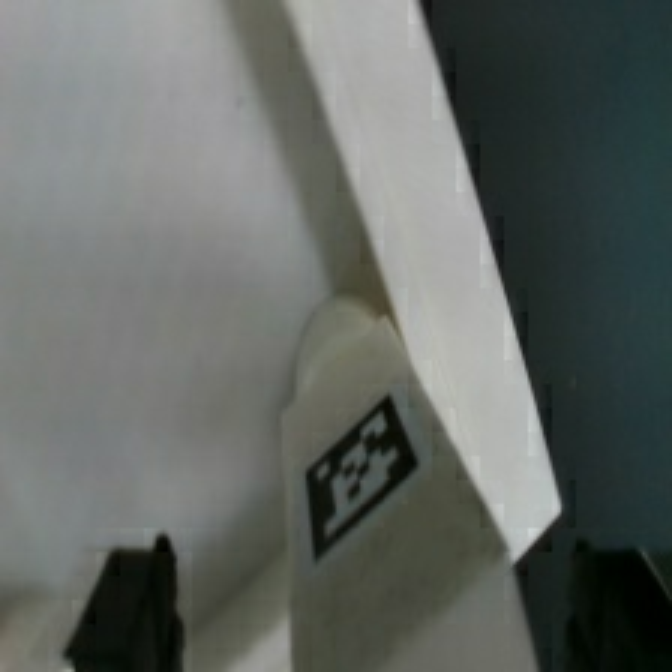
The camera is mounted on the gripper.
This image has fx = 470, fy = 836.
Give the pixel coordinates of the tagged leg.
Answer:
[361, 457]
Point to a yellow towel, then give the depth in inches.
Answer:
I can't find the yellow towel in this picture.
